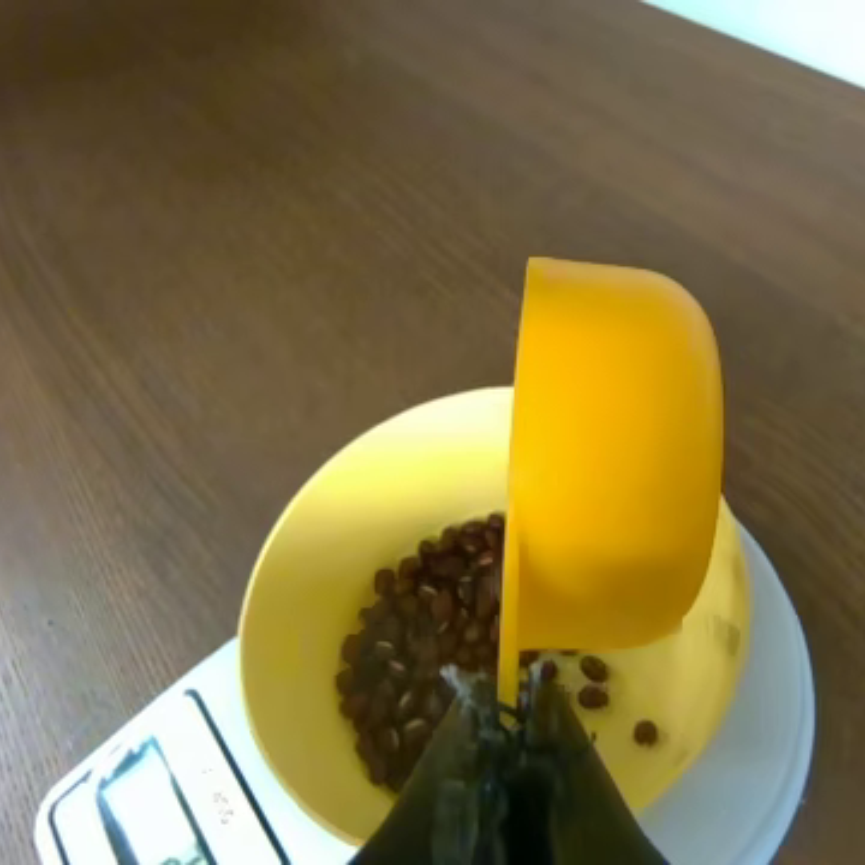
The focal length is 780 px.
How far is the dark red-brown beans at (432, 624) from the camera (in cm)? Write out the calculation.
True span ≈ 7.8 cm
Edge pixels: (365, 765), (486, 514)
Apparent span = √((486 - 365)² + (765 - 514)²) = 279 px
Distance = focal length · true span / apparent span = 780 · 7.8 / 279 = 21.8 cm
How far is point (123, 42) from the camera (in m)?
0.592
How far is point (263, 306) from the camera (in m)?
0.383
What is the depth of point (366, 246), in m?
0.400
